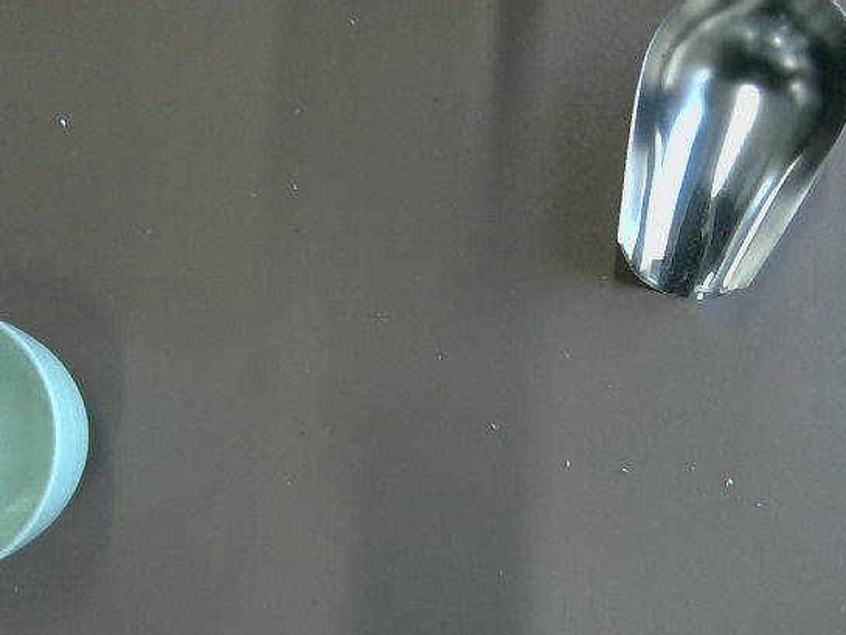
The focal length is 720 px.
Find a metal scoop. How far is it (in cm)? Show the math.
Pixel: (750, 81)
Endpoints: (632, 127), (822, 159)
Apparent span = √((822 - 632)² + (159 - 127)²) = 193 px
Real span ≈ 8.9 cm
Depth = focal length × real span / apparent span = 720 × 8.9 / 193 = 33.2 cm
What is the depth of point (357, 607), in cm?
37.7
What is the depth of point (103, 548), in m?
0.40
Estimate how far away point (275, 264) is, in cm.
39.0
